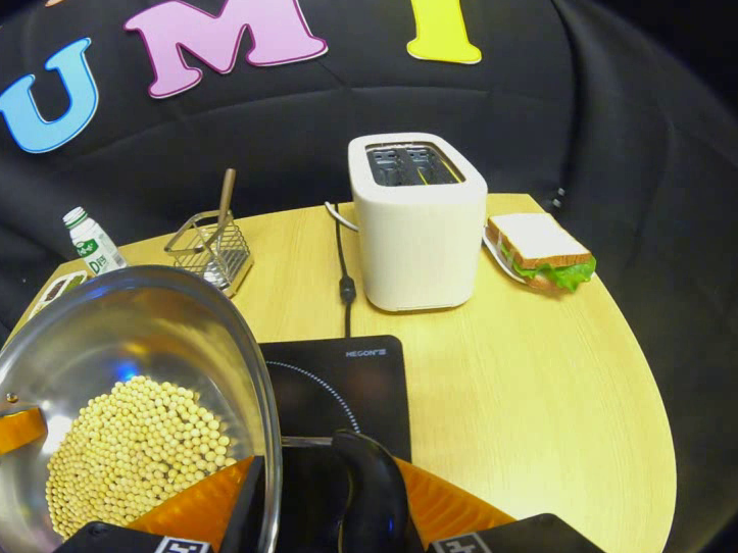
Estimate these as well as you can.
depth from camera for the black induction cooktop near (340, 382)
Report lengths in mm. 240
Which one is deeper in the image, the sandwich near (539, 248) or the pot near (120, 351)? sandwich
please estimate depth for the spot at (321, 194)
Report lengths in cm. 71
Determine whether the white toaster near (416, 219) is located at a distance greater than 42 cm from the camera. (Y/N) N
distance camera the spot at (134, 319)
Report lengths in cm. 17
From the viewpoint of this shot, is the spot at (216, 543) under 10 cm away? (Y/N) Y
